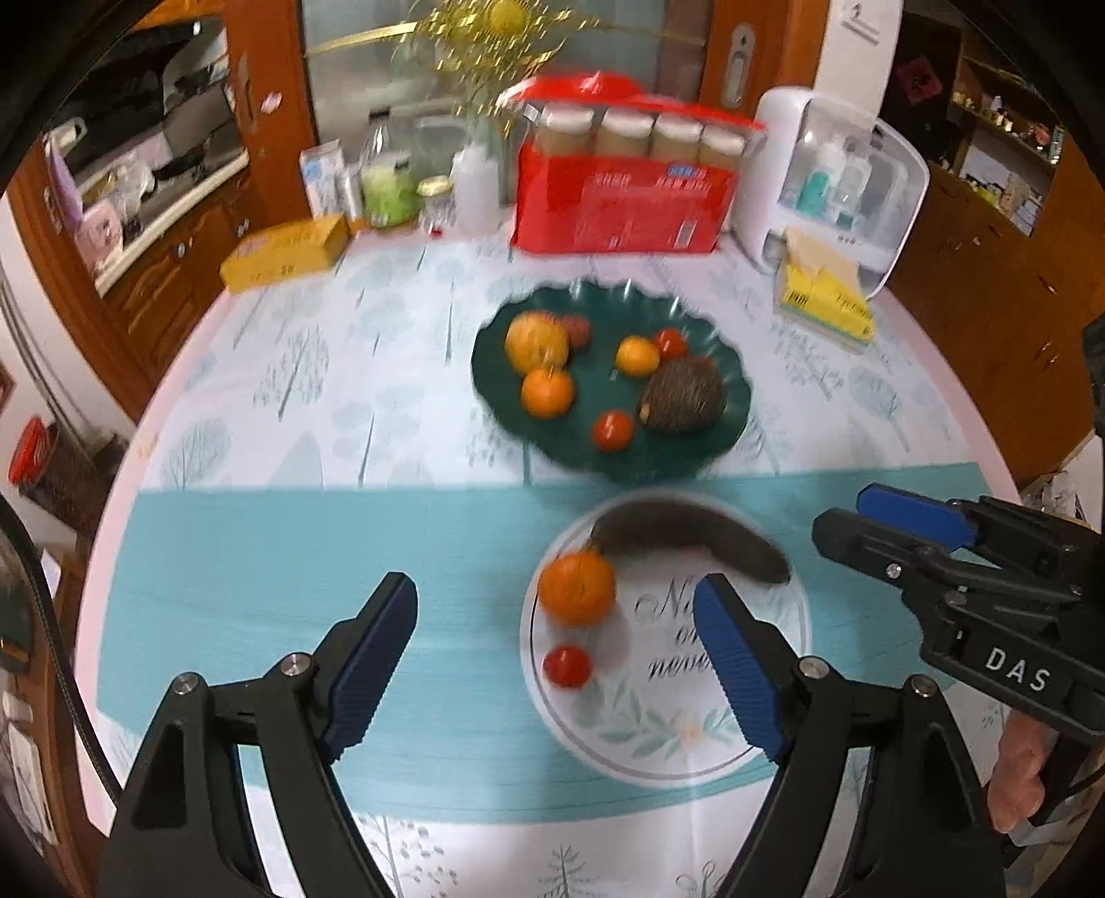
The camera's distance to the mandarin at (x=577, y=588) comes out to 0.230 meters.
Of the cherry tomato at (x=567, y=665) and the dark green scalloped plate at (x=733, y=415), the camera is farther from the dark green scalloped plate.
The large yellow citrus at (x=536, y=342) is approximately 0.053 meters in width.
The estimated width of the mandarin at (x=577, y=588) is 0.046 meters.
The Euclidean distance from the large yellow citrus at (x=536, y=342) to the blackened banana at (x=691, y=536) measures 0.185 meters.
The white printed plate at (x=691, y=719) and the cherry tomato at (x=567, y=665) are 0.090 meters apart.
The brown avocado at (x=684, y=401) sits 0.293 meters from the camera.
